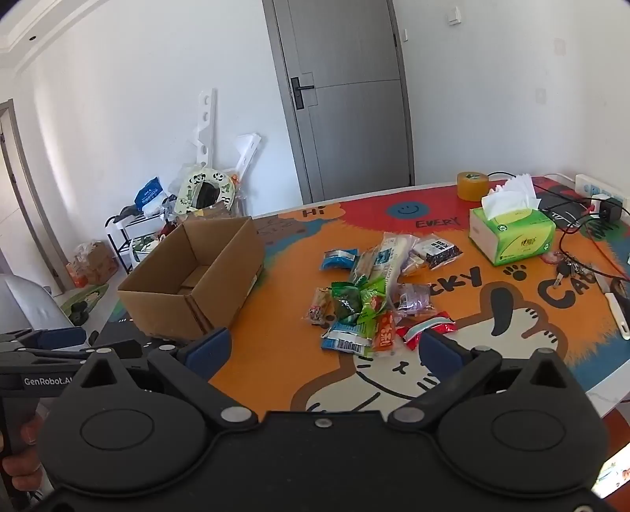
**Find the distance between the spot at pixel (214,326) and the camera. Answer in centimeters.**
34.5

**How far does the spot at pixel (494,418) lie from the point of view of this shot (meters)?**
0.048

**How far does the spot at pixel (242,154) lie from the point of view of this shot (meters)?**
1.844

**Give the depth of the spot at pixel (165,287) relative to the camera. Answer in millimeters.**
453

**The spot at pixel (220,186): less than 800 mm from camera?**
no

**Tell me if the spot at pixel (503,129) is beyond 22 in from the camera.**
yes

